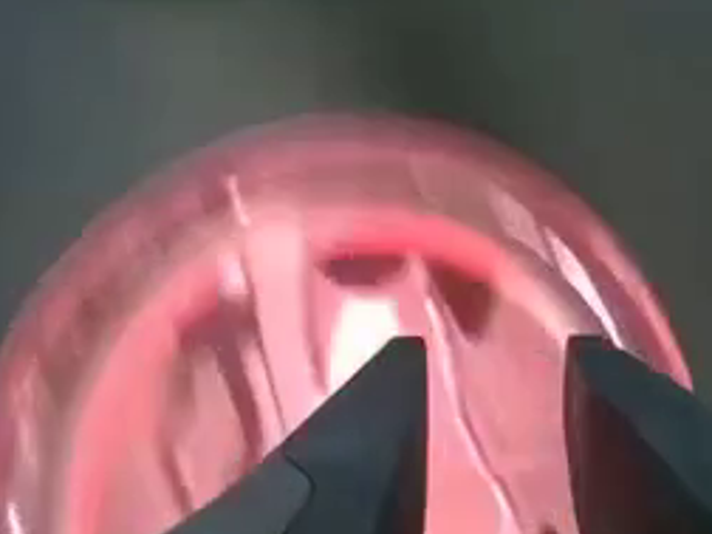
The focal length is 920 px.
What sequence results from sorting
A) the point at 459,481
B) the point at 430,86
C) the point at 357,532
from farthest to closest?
the point at 430,86 > the point at 459,481 > the point at 357,532

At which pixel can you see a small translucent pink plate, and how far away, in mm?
(145,346), 237 mm

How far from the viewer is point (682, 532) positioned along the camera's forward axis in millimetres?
70

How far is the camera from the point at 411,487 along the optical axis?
0.079m

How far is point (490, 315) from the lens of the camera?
21.4cm

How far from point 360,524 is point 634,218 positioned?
16.8 centimetres

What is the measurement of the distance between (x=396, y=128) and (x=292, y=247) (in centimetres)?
4.2

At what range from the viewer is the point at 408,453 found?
7.7 cm

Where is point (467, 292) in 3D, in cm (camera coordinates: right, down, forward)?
(2.7, 0.6, 21.8)

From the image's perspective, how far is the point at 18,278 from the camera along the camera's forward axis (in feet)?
0.847

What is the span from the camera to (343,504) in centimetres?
6.6

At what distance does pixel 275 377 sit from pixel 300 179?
5.3cm

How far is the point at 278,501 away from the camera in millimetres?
66

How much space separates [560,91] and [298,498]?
0.186 m

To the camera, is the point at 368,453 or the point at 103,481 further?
the point at 103,481

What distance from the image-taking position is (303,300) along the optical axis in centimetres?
22.9

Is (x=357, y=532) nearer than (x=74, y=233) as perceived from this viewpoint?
Yes

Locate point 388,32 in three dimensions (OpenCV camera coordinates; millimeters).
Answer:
(9, -66, 254)
